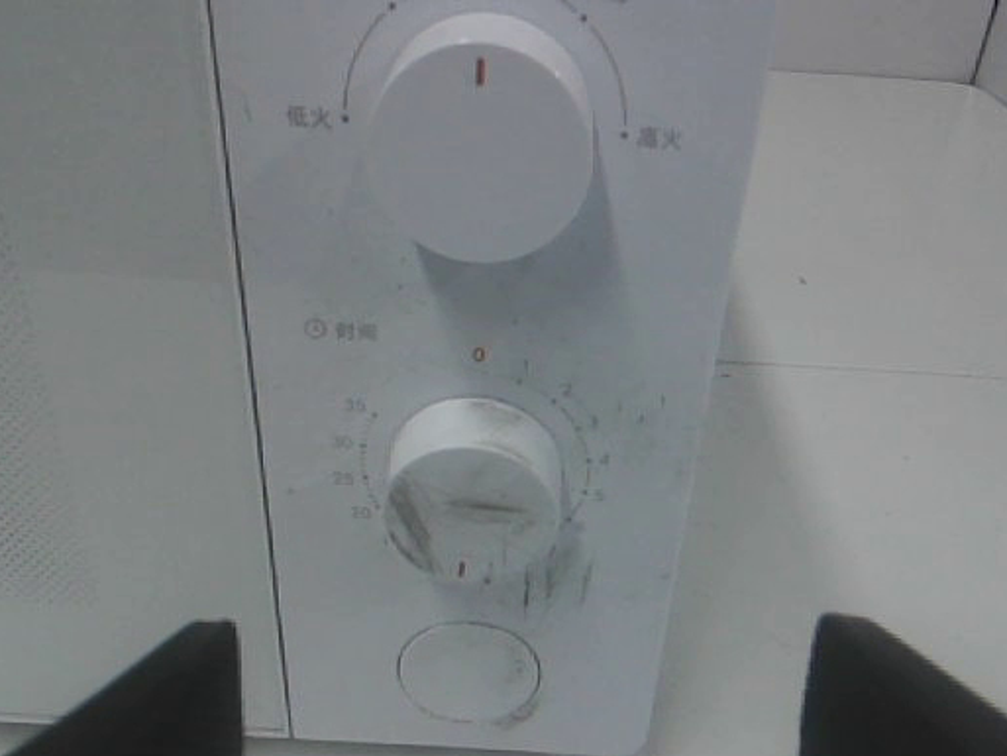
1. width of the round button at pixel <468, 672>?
3.5 centimetres
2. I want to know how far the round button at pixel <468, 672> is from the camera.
24.6 centimetres
